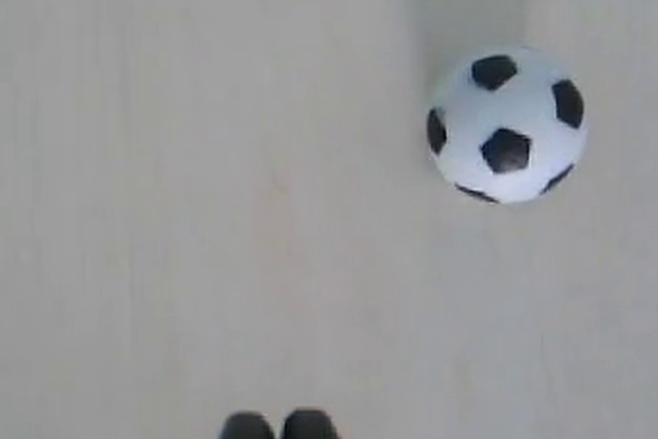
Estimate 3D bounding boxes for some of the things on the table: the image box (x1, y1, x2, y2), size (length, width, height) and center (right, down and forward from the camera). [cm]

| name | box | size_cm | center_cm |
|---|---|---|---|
| small soccer ball | [427, 46, 587, 204] | [3.2, 2.9, 3.4] | [3.6, -1.9, 21.7] |

